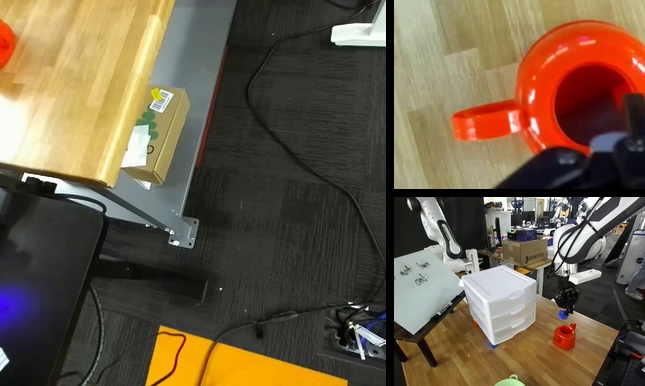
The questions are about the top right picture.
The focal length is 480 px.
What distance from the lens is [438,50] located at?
38.7 centimetres

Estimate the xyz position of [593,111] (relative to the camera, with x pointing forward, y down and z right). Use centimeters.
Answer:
(32.5, 1.1, 5.1)

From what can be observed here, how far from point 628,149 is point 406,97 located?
295 mm

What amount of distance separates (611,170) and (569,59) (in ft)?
0.589

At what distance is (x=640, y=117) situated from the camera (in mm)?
143

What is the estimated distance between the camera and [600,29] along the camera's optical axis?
0.999ft

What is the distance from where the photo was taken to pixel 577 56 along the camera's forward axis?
294 millimetres

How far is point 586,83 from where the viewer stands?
31.3cm

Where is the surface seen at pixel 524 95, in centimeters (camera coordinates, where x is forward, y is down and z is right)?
(30.7, 0.0, 0.4)

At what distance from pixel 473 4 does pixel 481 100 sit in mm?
75

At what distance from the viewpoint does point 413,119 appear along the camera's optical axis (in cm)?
39.6

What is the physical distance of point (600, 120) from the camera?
32.5 centimetres

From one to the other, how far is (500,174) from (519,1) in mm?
138

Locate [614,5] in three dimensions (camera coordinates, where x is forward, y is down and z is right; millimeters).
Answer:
(369, -70, 74)

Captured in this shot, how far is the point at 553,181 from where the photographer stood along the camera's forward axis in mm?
112

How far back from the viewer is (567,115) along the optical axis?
0.319 m
